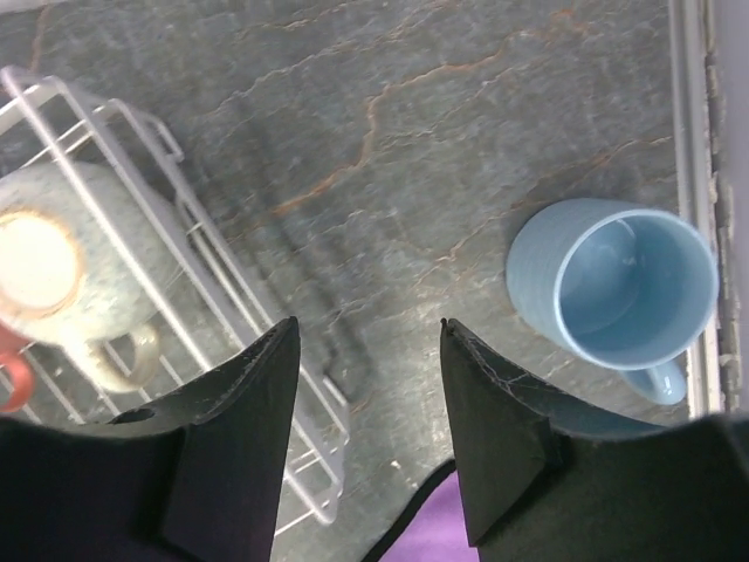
For the grey-blue cup versus the handle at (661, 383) in the camera frame, the vertical direction is up.
Since the mug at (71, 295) won't move, the grey-blue cup must go to the left in the image to meet it.
For the handle to get to the mug, it must be dragged across the image to the left.
In image terms, the vertical direction the handle must move to reach the mug is up.
